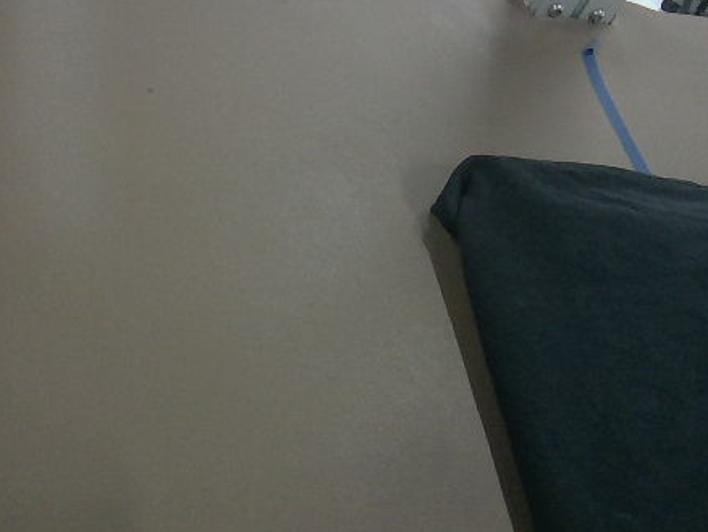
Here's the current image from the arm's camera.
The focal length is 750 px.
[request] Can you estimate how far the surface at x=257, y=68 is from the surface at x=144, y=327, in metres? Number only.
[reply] 0.170
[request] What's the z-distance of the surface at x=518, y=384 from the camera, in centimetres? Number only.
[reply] 33.2
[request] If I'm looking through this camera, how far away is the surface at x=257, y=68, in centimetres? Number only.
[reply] 40.0
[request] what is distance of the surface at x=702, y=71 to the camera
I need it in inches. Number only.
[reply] 20.8
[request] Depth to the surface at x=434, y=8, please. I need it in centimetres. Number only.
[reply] 47.8
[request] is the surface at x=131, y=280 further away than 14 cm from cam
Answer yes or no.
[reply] Yes
